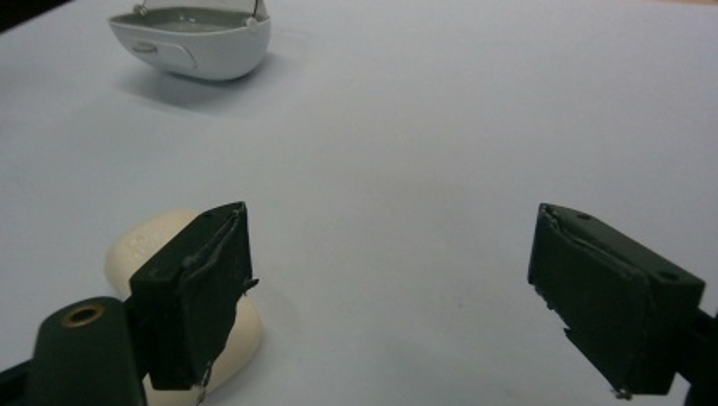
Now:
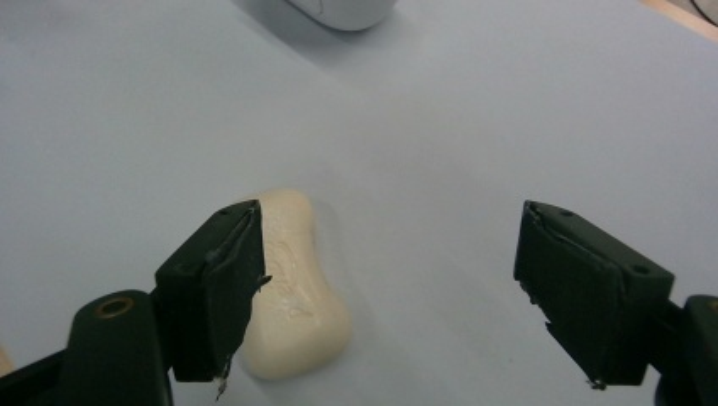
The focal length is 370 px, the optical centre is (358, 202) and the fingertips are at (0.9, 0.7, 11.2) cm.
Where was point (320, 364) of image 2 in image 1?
[241, 368]
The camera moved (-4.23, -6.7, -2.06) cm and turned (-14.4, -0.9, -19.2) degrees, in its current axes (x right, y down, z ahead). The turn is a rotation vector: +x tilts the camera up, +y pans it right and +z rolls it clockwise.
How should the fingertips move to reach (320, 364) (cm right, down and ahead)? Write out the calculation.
In image 1: (241, 368)
Lens distortion: small
With the camera's turn undone = (241, 368) rotated by (14.4, 0.9, 19.2) degrees = (224, 224)
Shift in y = 224 - 364 = -140 px
Pixels from centre = 224 - 202 = 22 px
Depth = (focal length * move down - pixels from centre * move ahead) / shift = (370 * (-6.7) - 22 * (-2.06)) / (-140) = (-2479 - (-45.32)) / (-140) = -2433.68 / (-140) = 17.4 cm
Right of the camera = (x - centre x) * depth / focal length = (320 - 358) * 17.4 / 370 = -1.8 cm
Down from the camera = (y - centre y) * depth / focal length = (364 - 202) * 17.4 / 370 = 7.6 cm
Offset = (right, down, depth) - fingertips = (-1.8, 7.6, 17.4) - (0.9, 0.7, 11.2) = (-2.7, 6.9, 6.2) cm
If I closed now, would that point be between the fingertips? no
